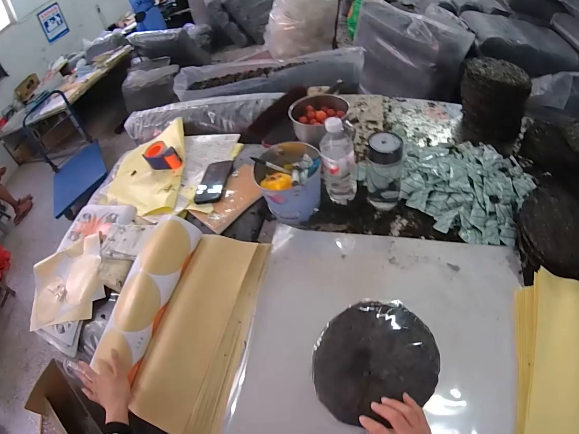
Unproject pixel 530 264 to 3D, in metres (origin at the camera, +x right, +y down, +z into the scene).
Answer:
(0.507, 0.088, 0.530)

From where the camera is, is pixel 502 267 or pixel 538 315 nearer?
pixel 538 315

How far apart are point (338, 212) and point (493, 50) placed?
137.5cm

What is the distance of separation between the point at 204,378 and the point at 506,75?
40.77 inches

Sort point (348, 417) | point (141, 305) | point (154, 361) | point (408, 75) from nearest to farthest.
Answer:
point (348, 417)
point (154, 361)
point (141, 305)
point (408, 75)

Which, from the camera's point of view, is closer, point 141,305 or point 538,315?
point 538,315

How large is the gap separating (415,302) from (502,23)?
1.912 metres

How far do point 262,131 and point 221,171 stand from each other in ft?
0.546

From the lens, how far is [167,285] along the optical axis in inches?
24.36

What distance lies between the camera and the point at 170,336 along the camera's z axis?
55.0cm

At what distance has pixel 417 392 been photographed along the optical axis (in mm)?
395

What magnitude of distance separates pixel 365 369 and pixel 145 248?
512 millimetres

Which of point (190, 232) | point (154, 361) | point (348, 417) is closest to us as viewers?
point (348, 417)

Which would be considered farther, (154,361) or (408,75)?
(408,75)

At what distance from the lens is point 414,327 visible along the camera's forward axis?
437mm

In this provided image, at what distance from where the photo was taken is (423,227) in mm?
665

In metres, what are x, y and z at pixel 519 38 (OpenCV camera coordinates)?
(1.174, -1.009, 1.176)

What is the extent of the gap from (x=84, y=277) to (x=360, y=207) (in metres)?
0.719

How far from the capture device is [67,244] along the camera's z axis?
2.633ft

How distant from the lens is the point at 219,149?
0.928m

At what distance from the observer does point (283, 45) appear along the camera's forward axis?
2.203 m

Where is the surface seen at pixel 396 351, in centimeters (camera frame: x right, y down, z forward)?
(15.8, 19.9, 42.6)

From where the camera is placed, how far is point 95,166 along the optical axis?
6.781 ft
